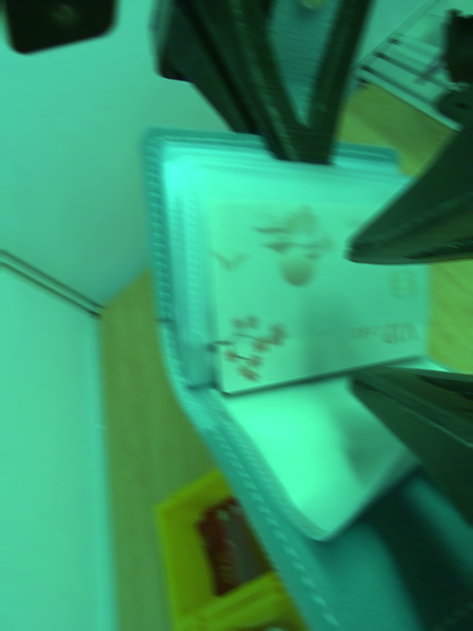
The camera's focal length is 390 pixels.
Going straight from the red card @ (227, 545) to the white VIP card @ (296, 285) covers 15.8 inches.
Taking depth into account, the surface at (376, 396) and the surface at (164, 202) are 3.0 inches apart.
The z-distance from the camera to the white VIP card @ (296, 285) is 4.6 inches.
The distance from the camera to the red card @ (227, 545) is 16.6 inches.
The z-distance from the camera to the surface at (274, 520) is 3.5 inches.
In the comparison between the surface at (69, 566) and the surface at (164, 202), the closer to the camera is the surface at (164, 202).
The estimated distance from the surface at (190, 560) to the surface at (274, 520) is 15.6 inches.
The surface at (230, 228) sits 4.3 inches from the camera.
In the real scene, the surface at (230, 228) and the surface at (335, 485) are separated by 2.9 inches, point to point.
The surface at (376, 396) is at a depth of 3.0 inches.
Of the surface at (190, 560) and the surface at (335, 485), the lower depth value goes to the surface at (335, 485).
